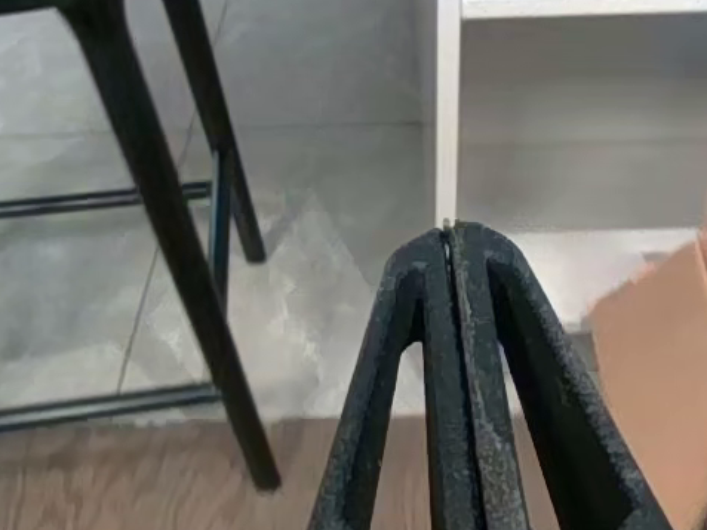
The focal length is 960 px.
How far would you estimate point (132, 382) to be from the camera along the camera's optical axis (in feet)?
3.563

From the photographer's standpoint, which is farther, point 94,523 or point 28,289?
point 28,289

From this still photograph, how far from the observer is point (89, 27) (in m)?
0.691

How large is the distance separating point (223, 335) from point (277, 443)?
20.0cm

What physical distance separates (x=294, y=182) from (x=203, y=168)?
0.468ft

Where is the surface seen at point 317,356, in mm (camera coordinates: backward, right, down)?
(-1102, -41, 107)

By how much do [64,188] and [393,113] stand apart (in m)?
0.515

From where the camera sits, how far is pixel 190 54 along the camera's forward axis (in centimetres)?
101.9

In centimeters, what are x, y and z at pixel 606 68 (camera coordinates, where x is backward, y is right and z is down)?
(-118.2, 31.6, -24.4)

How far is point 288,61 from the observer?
1.666 meters

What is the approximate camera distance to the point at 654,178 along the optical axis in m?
1.143

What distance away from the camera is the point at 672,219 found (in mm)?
1081

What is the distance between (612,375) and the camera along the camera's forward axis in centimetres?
85.0

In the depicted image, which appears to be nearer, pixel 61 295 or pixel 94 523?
pixel 94 523

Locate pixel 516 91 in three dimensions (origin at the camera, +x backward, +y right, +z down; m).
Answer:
(-1.202, 0.206, -0.219)

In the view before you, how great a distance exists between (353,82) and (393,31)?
0.632 ft

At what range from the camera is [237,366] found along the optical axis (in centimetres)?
87.9

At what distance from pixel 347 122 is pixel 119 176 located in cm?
36.1

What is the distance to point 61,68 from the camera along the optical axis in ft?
5.544

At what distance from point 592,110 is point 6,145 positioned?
898 millimetres
